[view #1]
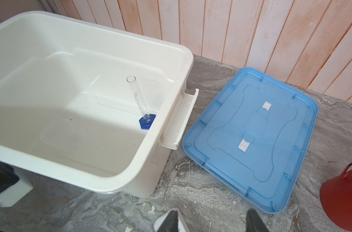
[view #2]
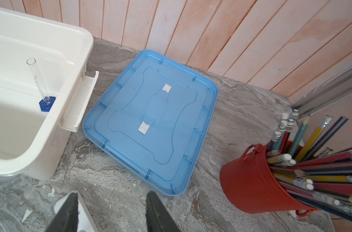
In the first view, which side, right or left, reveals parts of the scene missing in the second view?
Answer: left
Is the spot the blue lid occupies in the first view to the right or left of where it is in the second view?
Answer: right
